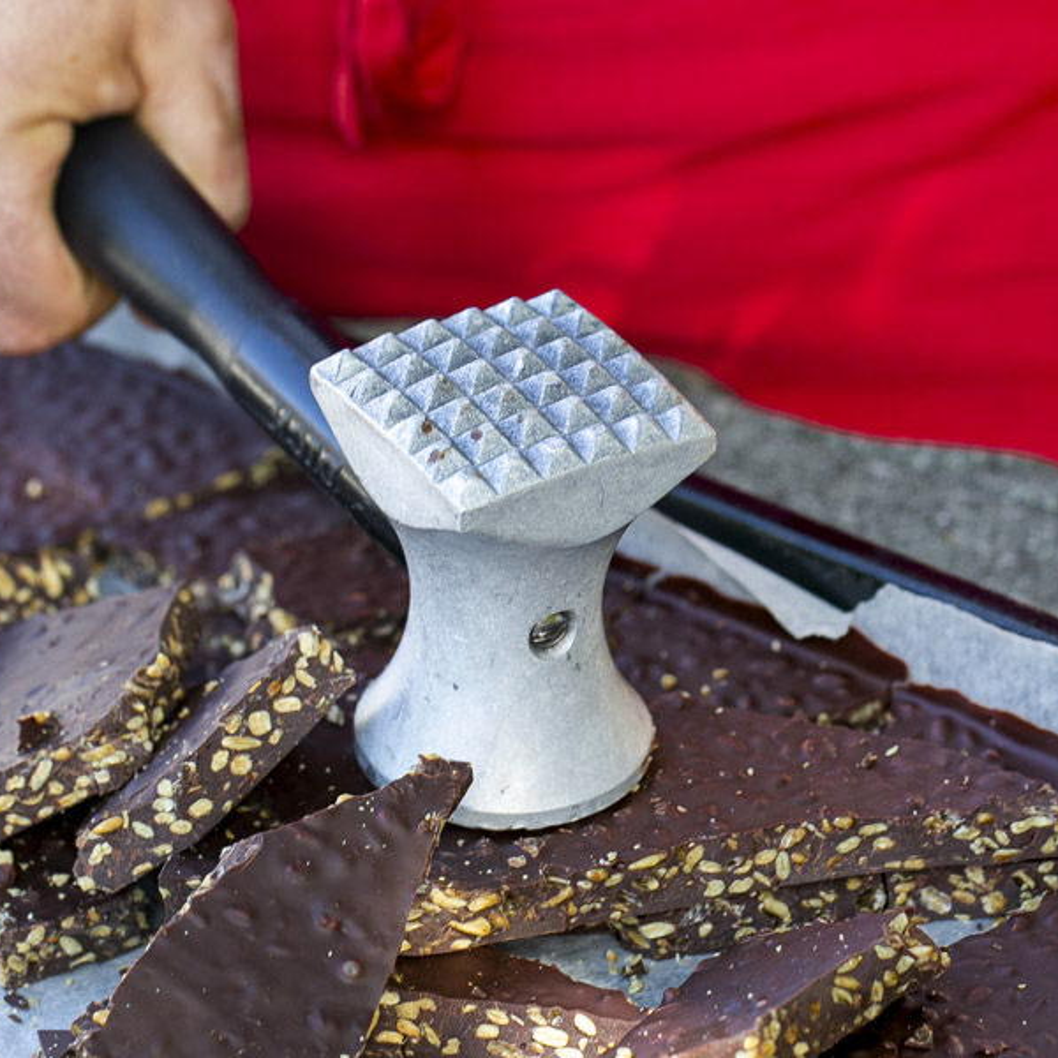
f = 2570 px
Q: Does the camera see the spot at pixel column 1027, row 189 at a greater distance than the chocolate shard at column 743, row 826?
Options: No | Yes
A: Yes
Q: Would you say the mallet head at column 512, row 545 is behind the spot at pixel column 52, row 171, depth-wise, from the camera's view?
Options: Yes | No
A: No
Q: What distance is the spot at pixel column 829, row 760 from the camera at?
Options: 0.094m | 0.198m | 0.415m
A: 0.415m
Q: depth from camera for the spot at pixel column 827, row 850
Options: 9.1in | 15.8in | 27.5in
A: 15.8in
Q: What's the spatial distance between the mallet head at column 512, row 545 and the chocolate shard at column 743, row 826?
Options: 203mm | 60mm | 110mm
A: 60mm
